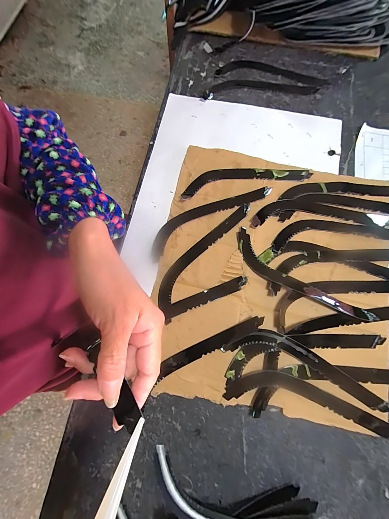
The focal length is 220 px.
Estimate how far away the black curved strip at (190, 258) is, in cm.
33.5
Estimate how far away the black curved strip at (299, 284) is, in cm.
32.2
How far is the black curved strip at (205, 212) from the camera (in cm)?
35.2
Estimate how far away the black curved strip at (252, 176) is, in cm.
36.8
